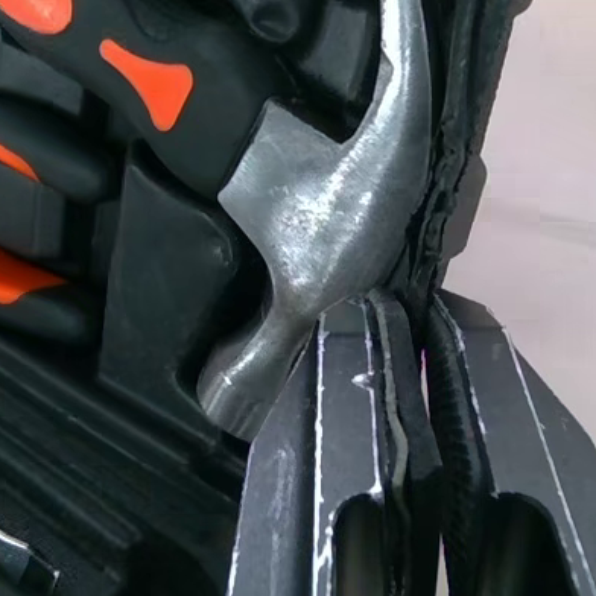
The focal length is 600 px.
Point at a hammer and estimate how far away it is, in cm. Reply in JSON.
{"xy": [329, 199], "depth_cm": 9.4}
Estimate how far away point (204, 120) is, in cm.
10.0
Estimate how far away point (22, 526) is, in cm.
11.1
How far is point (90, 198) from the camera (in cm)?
11.8
